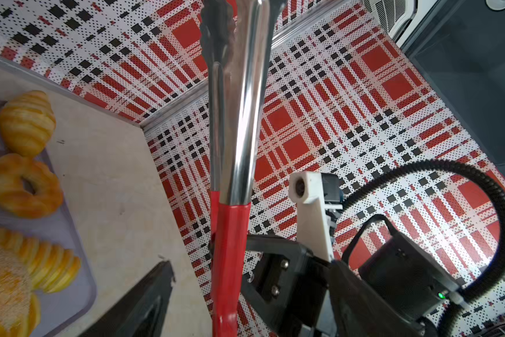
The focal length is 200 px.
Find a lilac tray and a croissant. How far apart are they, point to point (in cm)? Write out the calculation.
Lilac tray: pixel (66, 304), depth ≈ 30.4 cm
Croissant: pixel (26, 117), depth ≈ 33.5 cm
Offset across the image ≈ 29.4 cm
Depth offset = 33.5 - 30.4 = 3.1 cm
Total distance = sqrt(offset across the image^2 + depth offset^2) = sqrt(29.4^2 + 3.1^2) = 29.6 cm
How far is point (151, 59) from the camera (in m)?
0.594
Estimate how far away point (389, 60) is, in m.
0.660
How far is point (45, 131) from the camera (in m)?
0.357
